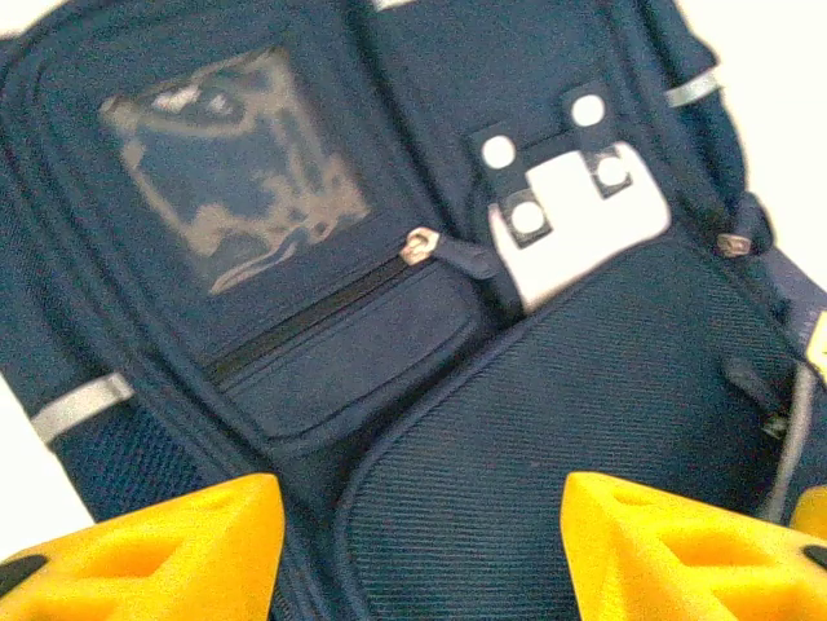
Question: Along the approach direction, how far must the gripper still advance to reach the grey reflective strip at column 107, row 391?
A. 3.2 cm
B. 7.0 cm
Answer: B. 7.0 cm

Question: The grey reflective strip at column 107, row 391 sits on which side of the fingers, left or right?
A. left
B. right
Answer: A. left

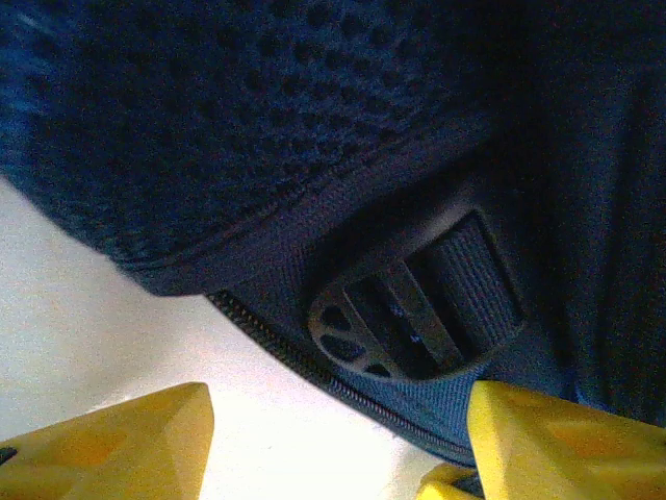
Question: Along the approach direction, how far must the gripper still advance to reach the zip at column 230, row 306?
Answer: 0.9 cm

Question: The zip at column 230, row 306 sits on which side of the fingers, left or right?
A. left
B. right
Answer: A. left

